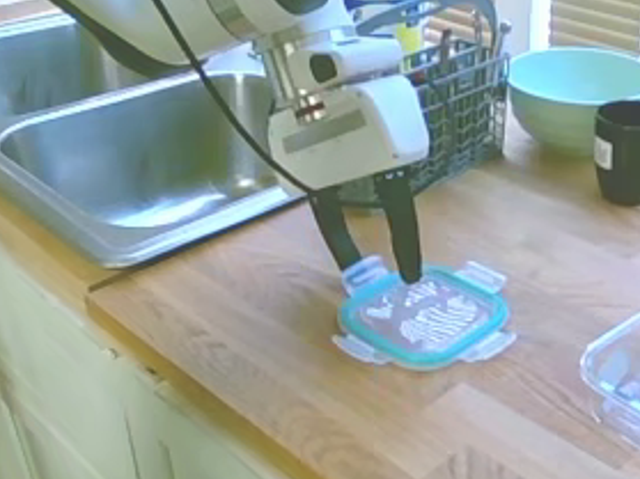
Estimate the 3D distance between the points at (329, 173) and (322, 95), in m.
0.08
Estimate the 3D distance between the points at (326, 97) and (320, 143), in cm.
6.1
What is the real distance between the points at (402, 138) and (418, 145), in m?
0.02
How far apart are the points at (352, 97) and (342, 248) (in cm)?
16.5
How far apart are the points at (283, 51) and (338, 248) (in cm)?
19.1
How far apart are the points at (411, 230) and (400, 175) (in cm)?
4.9
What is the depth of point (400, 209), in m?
0.76
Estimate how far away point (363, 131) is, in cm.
73.8
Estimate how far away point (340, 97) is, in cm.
73.4
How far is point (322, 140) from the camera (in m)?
0.79
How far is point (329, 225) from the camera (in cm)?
84.0
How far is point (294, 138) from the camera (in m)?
0.83
